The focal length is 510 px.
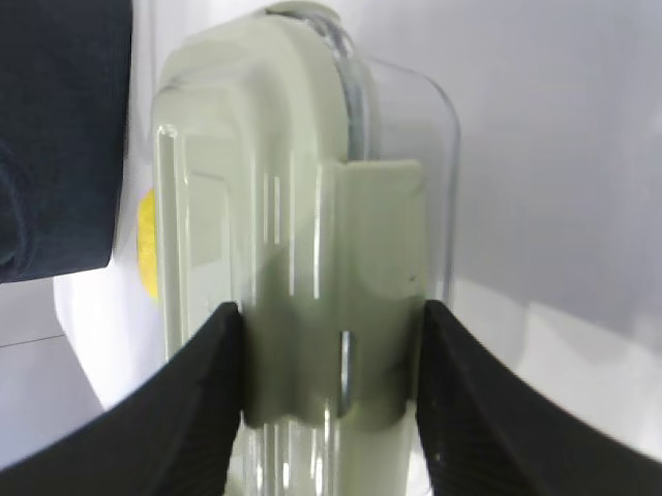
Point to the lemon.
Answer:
(147,243)

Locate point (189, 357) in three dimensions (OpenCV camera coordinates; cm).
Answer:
(-2.6, 2.3, 9.2)

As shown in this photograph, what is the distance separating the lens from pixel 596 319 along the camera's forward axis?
0.114 m

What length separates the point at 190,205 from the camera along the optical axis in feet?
0.448

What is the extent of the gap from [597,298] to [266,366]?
7.4 cm

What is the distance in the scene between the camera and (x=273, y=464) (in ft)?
0.360

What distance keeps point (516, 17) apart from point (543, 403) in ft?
0.297

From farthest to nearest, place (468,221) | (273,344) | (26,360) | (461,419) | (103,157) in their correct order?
(26,360) > (103,157) > (468,221) > (273,344) > (461,419)

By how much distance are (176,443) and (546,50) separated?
0.363 feet

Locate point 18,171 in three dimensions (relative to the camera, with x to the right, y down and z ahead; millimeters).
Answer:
(-176, -33, 286)

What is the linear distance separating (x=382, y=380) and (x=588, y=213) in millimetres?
59

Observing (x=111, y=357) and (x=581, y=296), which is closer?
(x=581, y=296)

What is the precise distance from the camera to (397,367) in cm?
10.3

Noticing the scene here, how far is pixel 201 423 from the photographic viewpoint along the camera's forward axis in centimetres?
7.9

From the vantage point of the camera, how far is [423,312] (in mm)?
110

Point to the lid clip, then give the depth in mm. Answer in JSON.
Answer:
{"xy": [342, 310], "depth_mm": 96}

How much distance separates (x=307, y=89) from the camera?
0.095 metres

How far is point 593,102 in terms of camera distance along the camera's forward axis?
11.0 centimetres
